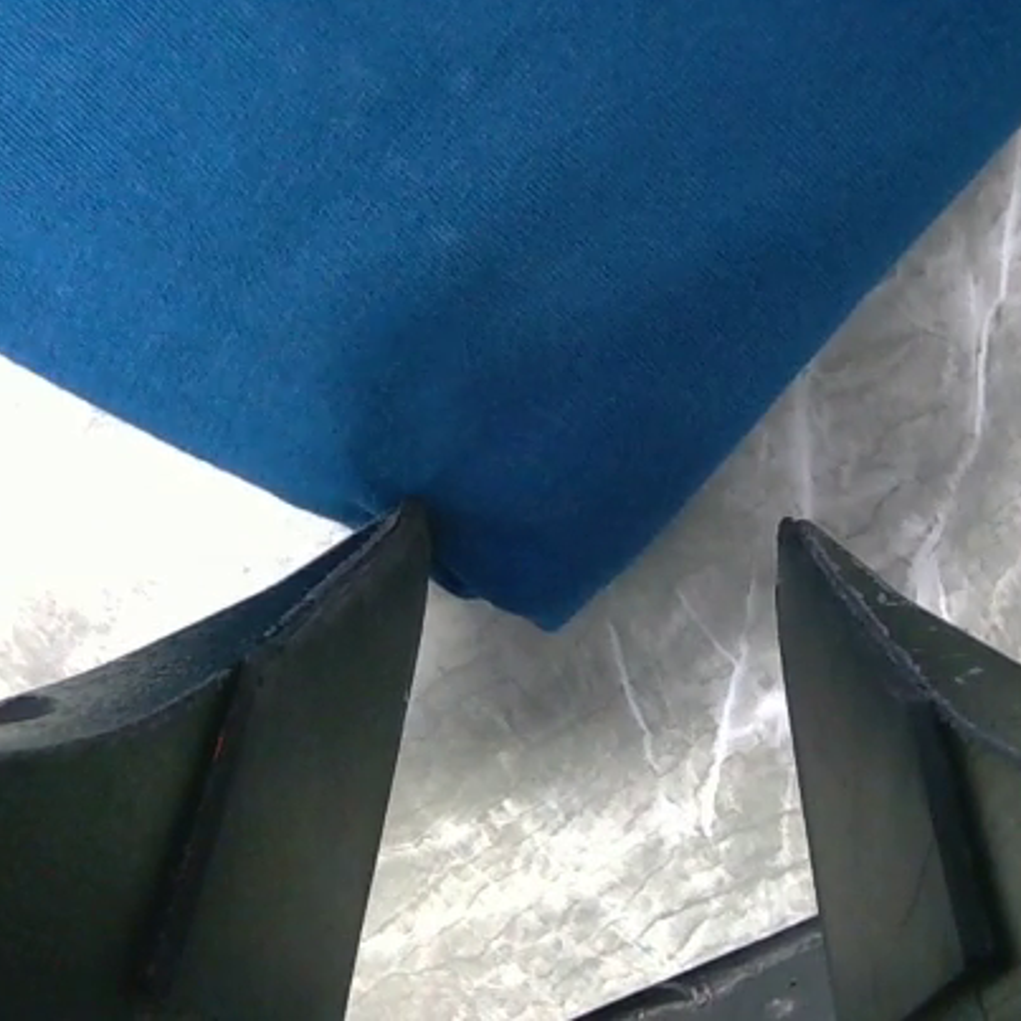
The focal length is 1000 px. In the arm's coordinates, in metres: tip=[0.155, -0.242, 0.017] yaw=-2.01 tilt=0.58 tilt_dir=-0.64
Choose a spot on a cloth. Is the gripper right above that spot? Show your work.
Cloth: pixel (437, 153)
Going straight down, the gripper lands at: (596, 517)
Offset right in the image ≈ -0.021 m
Offset up in the image ≈ 0.055 m
Image right, in the arm's axes = (cos(yaw), sin(yaw)) = (cos(-2.01), sin(-2.01)) = (-0.425, -0.905)
Image up, in the arm's axes = (-sin(yaw), cos(yaw)) = (0.905, -0.425)
Move = offset right × image right + offset up × image up = -0.021 × (-0.425, -0.905) + 0.055 × (0.905, -0.425) = (0.059, -0.004) m
New position = tip + move = (0.155, -0.242) + (0.059, -0.004) = (0.214, -0.246) m
Distance to move = √(0.059² + (-0.004)²) = 0.059 m
Lined up (within 0.02 m)? 0.059 ≥ 0.02, so no
